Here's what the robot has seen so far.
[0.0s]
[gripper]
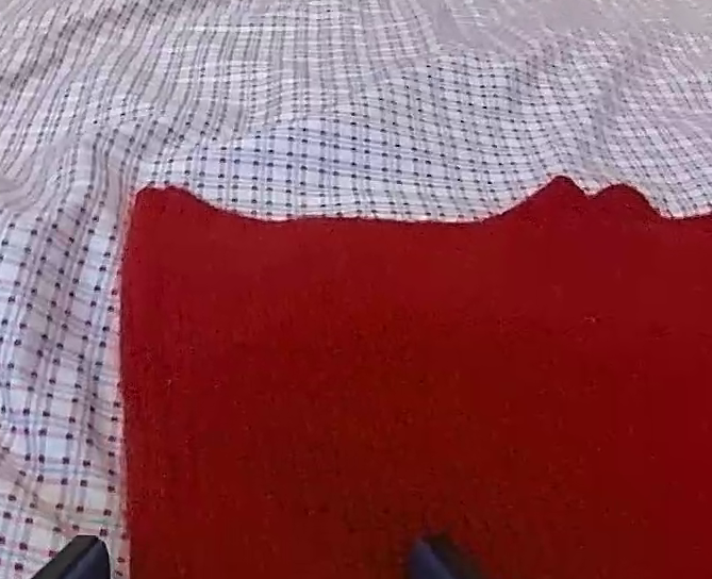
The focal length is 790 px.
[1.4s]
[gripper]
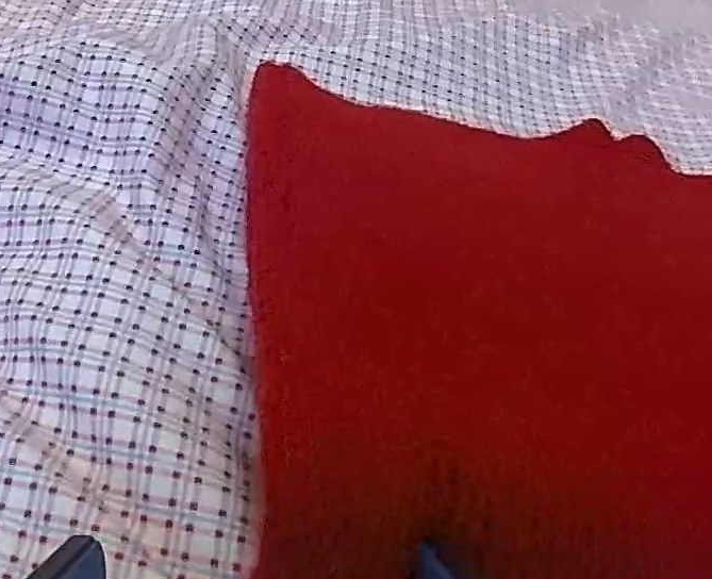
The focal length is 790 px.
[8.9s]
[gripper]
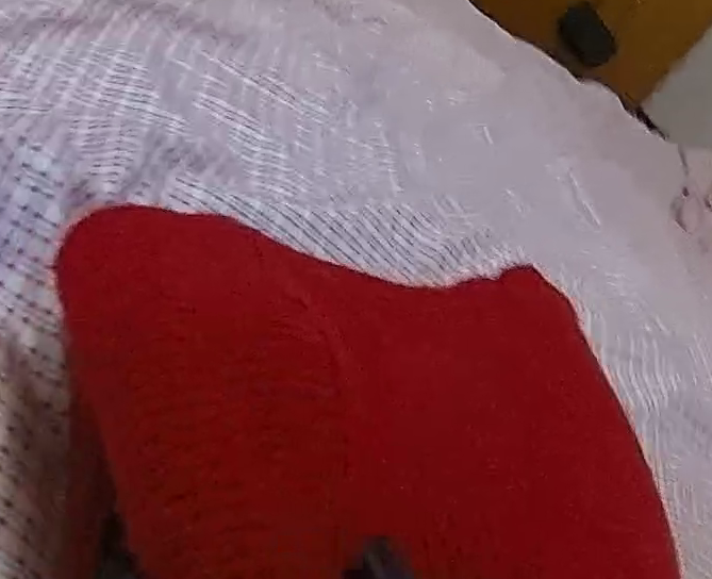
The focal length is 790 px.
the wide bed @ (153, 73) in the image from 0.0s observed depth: 367 millimeters
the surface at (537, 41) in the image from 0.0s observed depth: 399 millimeters
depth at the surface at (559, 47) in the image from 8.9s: 2736 millimeters
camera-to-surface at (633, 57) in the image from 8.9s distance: 2760 millimeters
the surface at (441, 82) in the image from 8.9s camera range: 675 millimeters
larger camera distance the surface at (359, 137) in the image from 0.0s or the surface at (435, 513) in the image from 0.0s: the surface at (359, 137) in the image from 0.0s
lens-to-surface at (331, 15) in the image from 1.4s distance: 408 millimeters
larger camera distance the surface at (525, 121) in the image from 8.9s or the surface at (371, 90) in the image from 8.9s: the surface at (525, 121) in the image from 8.9s
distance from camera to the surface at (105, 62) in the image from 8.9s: 364 millimeters
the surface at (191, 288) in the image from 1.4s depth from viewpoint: 255 millimeters
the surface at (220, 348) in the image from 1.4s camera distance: 238 millimeters
